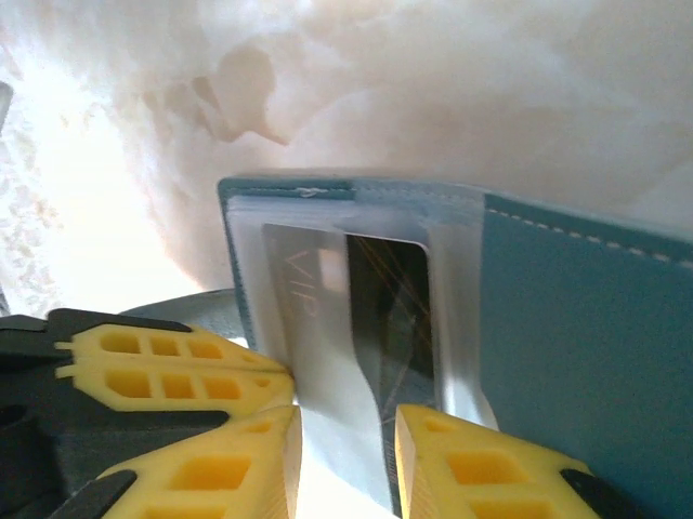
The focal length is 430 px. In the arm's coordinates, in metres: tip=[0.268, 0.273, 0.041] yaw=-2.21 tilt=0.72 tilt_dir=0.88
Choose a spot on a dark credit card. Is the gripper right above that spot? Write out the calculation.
Dark credit card: pixel (384, 292)
Where the gripper would land: (392, 387)
Offset right in the picture ≈ -0.004 m
Offset up in the picture ≈ 0.024 m
Picture right, in the arm's axes = (cos(yaw), sin(yaw)) = (cos(-2.21), sin(-2.21)) = (-0.597, -0.803)
Picture up, in the arm's axes = (-sin(yaw), cos(yaw)) = (0.803, -0.597)
Move = offset right * picture right + offset up * picture up = -0.004 * (-0.597, -0.803) + 0.024 * (0.803, -0.597) = (0.022, -0.011) m
Goal = tip + move = (0.268, 0.273) + (0.022, -0.011) = (0.290, 0.262) m
Distance to move = sqrt(0.022^2 + (-0.011)^2) = 0.025 m
Lined up (within 0.02 m)? 0.025 >= 0.02, so no
